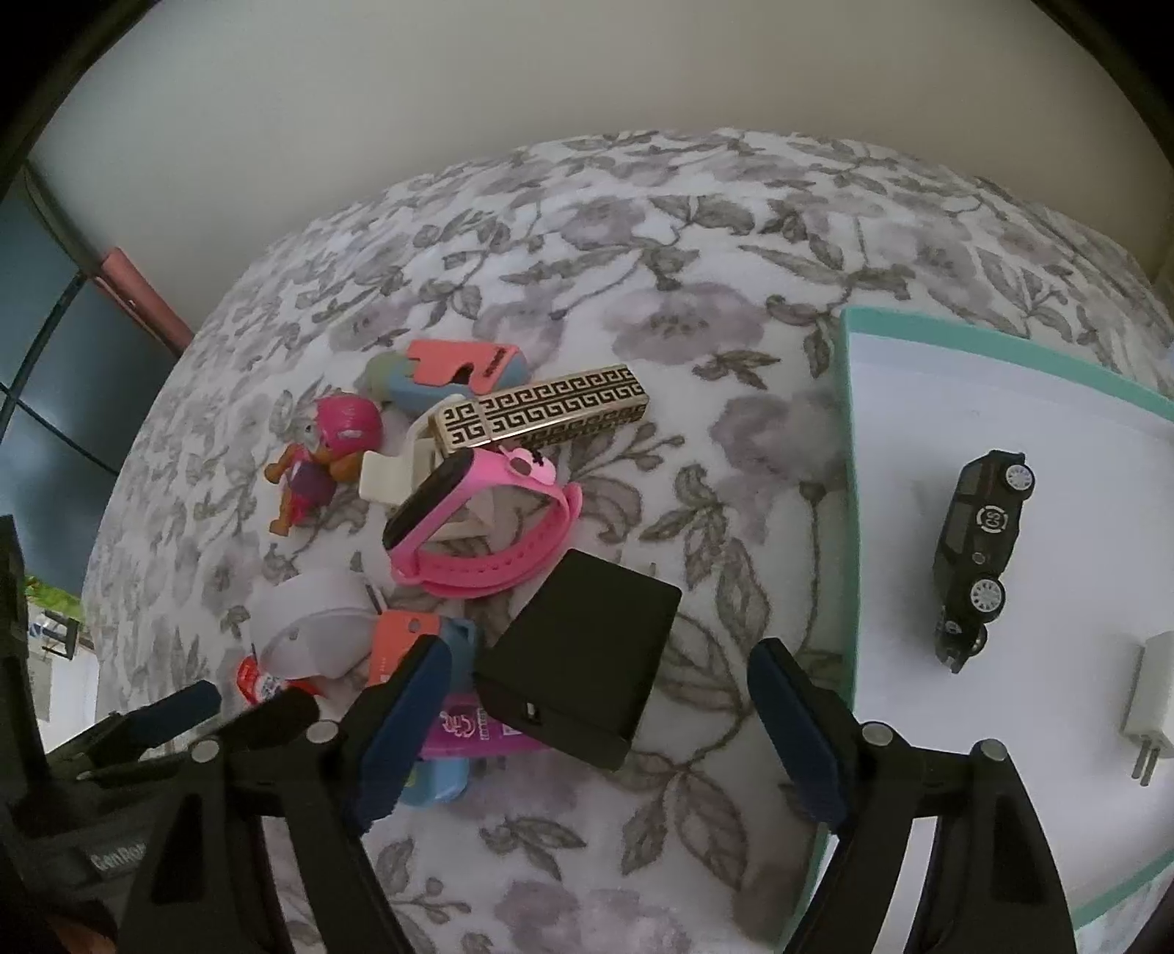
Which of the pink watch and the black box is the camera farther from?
pink watch

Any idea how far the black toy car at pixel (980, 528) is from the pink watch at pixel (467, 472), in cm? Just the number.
15.4

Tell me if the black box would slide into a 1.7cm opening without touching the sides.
Nope.

